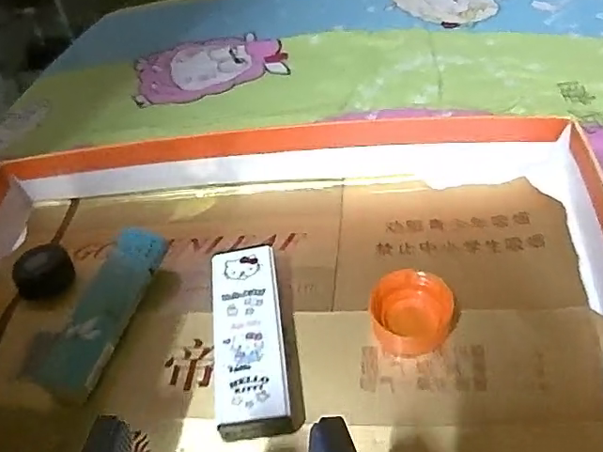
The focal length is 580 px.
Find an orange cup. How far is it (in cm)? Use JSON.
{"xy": [409, 305], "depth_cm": 19.8}
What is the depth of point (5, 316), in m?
0.260
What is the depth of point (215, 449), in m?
0.193
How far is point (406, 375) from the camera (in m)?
0.193
